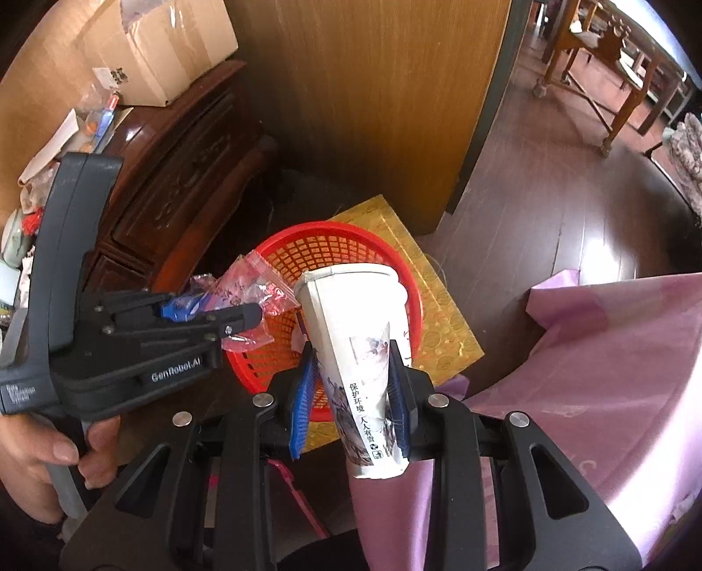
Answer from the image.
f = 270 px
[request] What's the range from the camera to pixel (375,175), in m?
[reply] 0.576 metres
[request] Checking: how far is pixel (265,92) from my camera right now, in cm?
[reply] 46.4 centimetres
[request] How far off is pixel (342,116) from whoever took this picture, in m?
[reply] 0.449 metres
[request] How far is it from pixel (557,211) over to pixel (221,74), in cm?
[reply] 93.7 centimetres
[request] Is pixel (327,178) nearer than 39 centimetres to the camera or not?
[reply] no
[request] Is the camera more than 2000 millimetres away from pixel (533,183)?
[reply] no
